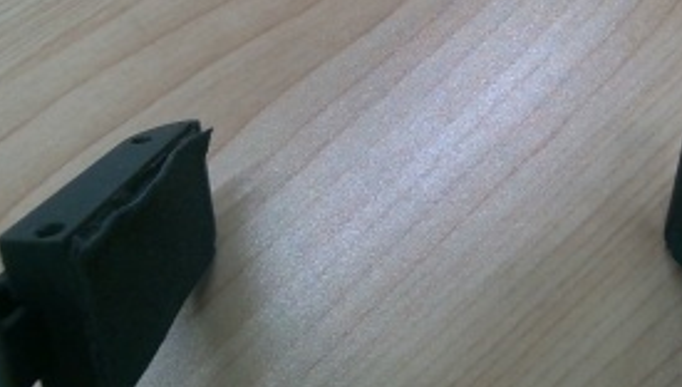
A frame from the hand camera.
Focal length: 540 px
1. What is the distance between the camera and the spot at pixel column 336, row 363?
0.095 metres
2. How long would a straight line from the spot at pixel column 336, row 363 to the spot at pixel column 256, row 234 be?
0.028 metres
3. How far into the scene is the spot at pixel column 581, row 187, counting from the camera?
0.101 metres
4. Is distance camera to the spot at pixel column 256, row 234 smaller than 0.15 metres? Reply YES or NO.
YES
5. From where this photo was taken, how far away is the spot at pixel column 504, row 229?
0.099 metres
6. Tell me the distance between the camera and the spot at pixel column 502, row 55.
0.112 metres
